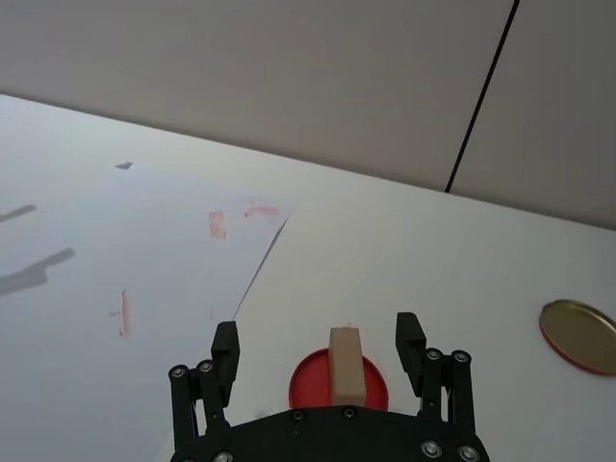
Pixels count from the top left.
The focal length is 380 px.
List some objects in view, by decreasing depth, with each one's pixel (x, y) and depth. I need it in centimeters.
1. white paper sheet: [135, 281], 30.5 cm
2. gold metal lid: [578, 332], 29.3 cm
3. red round lid: [310, 381], 24.1 cm
4. wooden block: [347, 385], 20.4 cm

